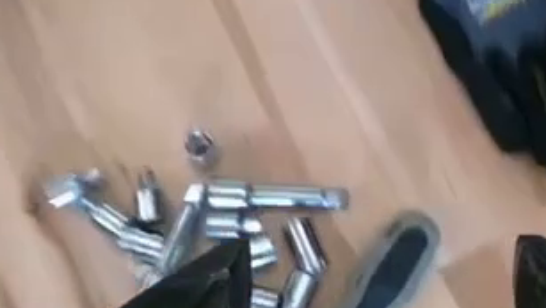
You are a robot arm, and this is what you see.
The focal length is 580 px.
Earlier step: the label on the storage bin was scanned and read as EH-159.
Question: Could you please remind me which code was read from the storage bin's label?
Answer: EH-159

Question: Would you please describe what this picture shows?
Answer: A slightly blurry view of shiny metal sockets and similar tool parts scattered on a light brown surface, with a grey and black handle-like object nearby and a dark item in the upper right corner.

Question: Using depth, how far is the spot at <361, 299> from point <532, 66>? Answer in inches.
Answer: 6.3

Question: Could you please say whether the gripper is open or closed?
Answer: Open

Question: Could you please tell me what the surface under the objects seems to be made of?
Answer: Wood

